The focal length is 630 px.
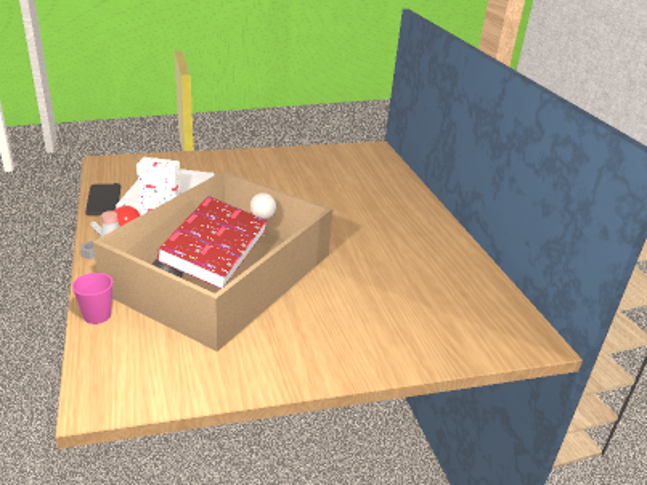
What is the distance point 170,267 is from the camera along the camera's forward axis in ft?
4.027

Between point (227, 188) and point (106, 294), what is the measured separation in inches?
17.66

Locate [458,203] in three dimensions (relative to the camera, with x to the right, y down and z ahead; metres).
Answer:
(0.337, -0.099, 1.589)

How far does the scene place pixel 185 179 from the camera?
63.45 inches

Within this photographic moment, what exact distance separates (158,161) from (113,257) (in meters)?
0.290

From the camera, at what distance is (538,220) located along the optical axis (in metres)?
1.275

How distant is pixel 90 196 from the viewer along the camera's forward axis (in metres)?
1.553

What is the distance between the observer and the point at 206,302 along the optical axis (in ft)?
3.527

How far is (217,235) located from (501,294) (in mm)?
610

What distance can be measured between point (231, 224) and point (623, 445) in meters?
1.434

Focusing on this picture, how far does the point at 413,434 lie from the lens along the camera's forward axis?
191.2cm

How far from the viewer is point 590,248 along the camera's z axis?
1136mm

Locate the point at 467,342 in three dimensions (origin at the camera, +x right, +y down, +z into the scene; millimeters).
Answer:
(272, 190, 1196)

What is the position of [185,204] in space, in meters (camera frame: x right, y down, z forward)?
(-0.306, -0.084, 1.374)

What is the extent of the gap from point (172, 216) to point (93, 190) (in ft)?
1.178

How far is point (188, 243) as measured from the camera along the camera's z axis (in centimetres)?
123.7

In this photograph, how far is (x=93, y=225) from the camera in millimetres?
1431
